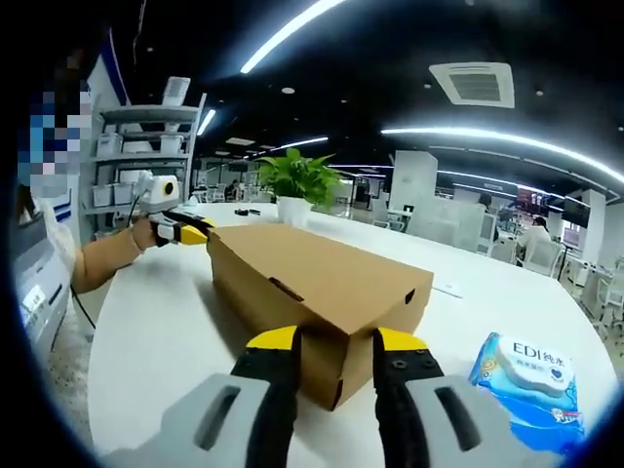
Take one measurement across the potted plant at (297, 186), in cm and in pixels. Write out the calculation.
Real size ≈ 27.8 cm
Endpoints: (274, 194), (337, 173)
Size in the image = √((337 − 274)² + (194 − 173)²) = 66 px
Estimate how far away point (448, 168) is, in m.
4.660
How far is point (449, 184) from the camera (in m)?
4.840
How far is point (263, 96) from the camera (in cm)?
288.9
